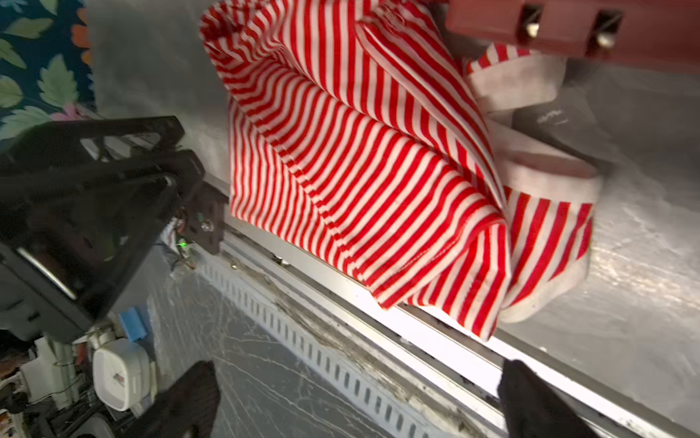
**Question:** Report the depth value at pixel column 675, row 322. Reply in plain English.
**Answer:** Around 162 millimeters.

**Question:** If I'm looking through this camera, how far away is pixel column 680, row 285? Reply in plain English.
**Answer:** Around 156 millimeters.

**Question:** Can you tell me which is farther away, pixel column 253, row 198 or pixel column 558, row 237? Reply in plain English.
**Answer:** The farther one is pixel column 253, row 198.

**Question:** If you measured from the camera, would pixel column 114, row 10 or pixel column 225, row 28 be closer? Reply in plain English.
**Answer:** Pixel column 225, row 28 is closer.

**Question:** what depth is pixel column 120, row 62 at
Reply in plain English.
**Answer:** 429 millimeters or so.

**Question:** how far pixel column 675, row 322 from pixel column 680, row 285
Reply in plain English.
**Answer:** Roughly 18 millimeters.

